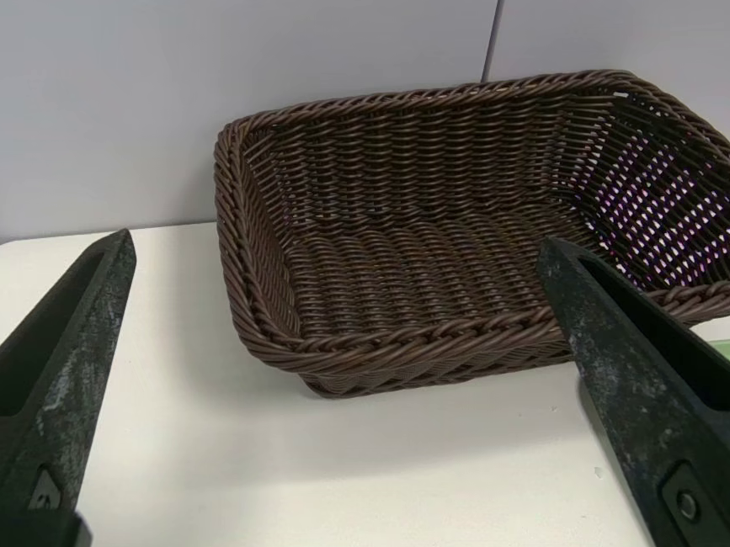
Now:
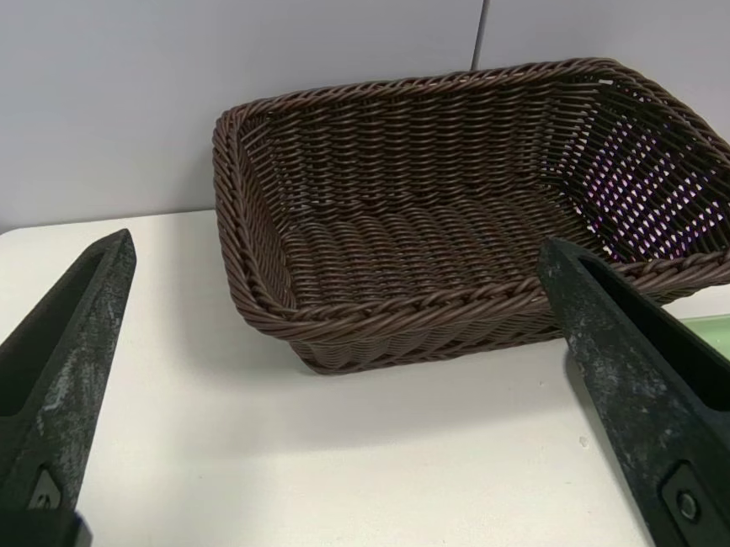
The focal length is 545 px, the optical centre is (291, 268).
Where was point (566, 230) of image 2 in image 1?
[578, 246]
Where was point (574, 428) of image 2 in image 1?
[589, 458]
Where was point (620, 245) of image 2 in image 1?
[635, 263]
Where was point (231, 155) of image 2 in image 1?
[234, 170]
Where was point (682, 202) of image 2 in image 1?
[701, 222]
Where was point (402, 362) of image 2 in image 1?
[410, 386]
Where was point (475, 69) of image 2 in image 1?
[486, 80]
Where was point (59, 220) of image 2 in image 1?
[55, 233]
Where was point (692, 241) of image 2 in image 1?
[712, 262]
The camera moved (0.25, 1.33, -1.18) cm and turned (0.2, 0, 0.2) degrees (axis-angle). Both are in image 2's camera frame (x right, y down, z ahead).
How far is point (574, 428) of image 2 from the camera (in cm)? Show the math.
In image 1: (589, 458)
Lens distortion: small
With the camera's turn undone = (589, 458) rotated by (-0.2, 0, -0.2) degrees = (590, 459)
Shift in y = 459 - 428 = 31 px
Pixels from centre = 459 - 268 = 191 px
Depth = (focal length * move down - pixels from centre * move ahead) / shift = (545 * 1.33 - 191 * (-1.18)) / 31 = (724.85 - (-225.38)) / 31 = 950.23 / 31 = 30.7 cm
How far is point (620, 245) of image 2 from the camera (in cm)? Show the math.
In image 1: (635, 263)
Lens distortion: small
With the camera's turn undone = (635, 263) rotated by (-0.2, 0, -0.2) degrees = (635, 264)
Shift in y = 264 - 245 = 19 px
Pixels from centre = 264 - 268 = -4 px
Depth = (focal length * move down - pixels from centre * move ahead) / shift = (545 * 1.33 - (-4) * (-1.18)) / 19 = (724.85 - 4.72) / 19 = 720.13 / 19 = 37.9 cm
